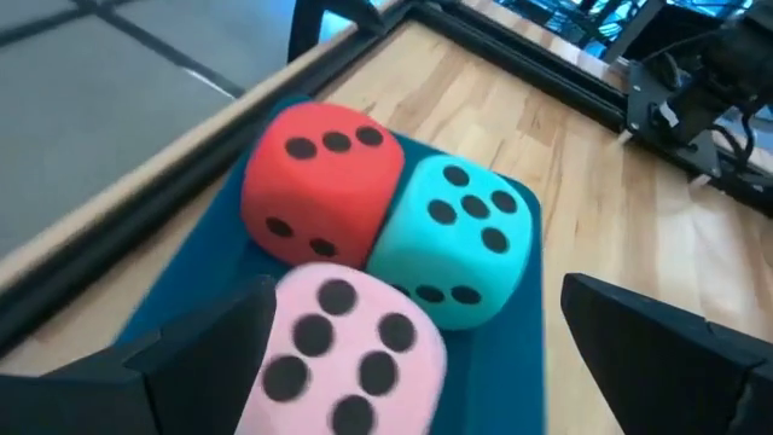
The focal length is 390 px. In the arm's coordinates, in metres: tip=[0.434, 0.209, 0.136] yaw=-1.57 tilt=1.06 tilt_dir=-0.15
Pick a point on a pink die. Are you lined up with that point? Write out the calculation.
Pink die: pixel (353, 370)
Where the gripper would land if lowered straight down: (375, 363)
Error right in the picture: about -0.009 m
Error up in the picture: about -0.004 m
Picture right, in the arm's axes = (cos(yaw), sin(yaw)) = (cos(-1.57), sin(-1.57)) = (0.001, -1.000)
Picture up, in the arm's axes = (-sin(yaw), cos(yaw)) = (1.000, 0.001)
Move = error right * picture right + error up * picture up = -0.009 * (0.001, -1.000) + (-0.004) * (1.000, 0.001) = (-0.004, 0.009) m
Target = tip + move = (0.434, 0.209) + (-0.004, 0.009) = (0.430, 0.218) m
Length of the move = sqrt((-0.004)^2 + 0.009^2) = 0.010 m
Lined up (within 0.02 m)? 0.010 < 0.02, so yes
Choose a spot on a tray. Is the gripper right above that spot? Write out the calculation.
Tray: pixel (492, 399)
Where the gripper would land if lowered straight down: (375, 363)
Error right in the picture: about 0.084 m
Error up in the picture: about 0.008 m (measured parallel to the ground, though from here the point appears below the landing spot)
Picture right, in the arm's axes = (cos(yaw), sin(yaw)) = (cos(-1.57), sin(-1.57)) = (0.001, -1.000)
Picture up, in the arm's axes = (-sin(yaw), cos(yaw)) = (1.000, 0.001)
Move = error right * picture right + error up * picture up = 0.084 * (0.001, -1.000) + 0.008 * (1.000, 0.001) = (0.008, -0.084) m
Target = tip + move = (0.434, 0.209) + (0.008, -0.084) = (0.442, 0.125) m
Length of the move = sqrt(0.008^2 + (-0.084)^2) = 0.084 m
Lined up (within 0.02 m)? 0.084 >= 0.02, so no
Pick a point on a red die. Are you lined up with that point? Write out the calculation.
Red die: pixel (326, 163)
Where the gripper would land if lowered straight down: (375, 363)
Error right in the picture: about -0.031 m
Error up in the picture: about 0.101 m
Picture right, in the arm's axes = (cos(yaw), sin(yaw)) = (cos(-1.57), sin(-1.57)) = (0.001, -1.000)
Picture up, in the arm's axes = (-sin(yaw), cos(yaw)) = (1.000, 0.001)
Move = error right * picture right + error up * picture up = -0.031 * (0.001, -1.000) + 0.101 * (1.000, 0.001) = (0.101, 0.031) m
Target = tip + move = (0.434, 0.209) + (0.101, 0.031) = (0.535, 0.240) m
Length of the move = sqrt(0.101^2 + 0.031^2) = 0.106 m
Lined up (within 0.02 m)? 0.106 >= 0.02, so no
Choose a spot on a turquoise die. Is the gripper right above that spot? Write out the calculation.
Turquoise die: pixel (449, 255)
Where the gripper would land if lowered straight down: (375, 363)
Error right in the picture: about 0.039 m
Error up in the picture: about 0.061 m
Picture right, in the arm's axes = (cos(yaw), sin(yaw)) = (cos(-1.57), sin(-1.57)) = (0.001, -1.000)
Picture up, in the arm's axes = (-sin(yaw), cos(yaw)) = (1.000, 0.001)
Move = error right * picture right + error up * picture up = 0.039 * (0.001, -1.000) + 0.061 * (1.000, 0.001) = (0.061, -0.039) m
Target = tip + move = (0.434, 0.209) + (0.061, -0.039) = (0.495, 0.170) m
Length of the move = sqrt(0.061^2 + (-0.039)^2) = 0.072 m
Lined up (within 0.02 m)? 0.072 >= 0.02, so no
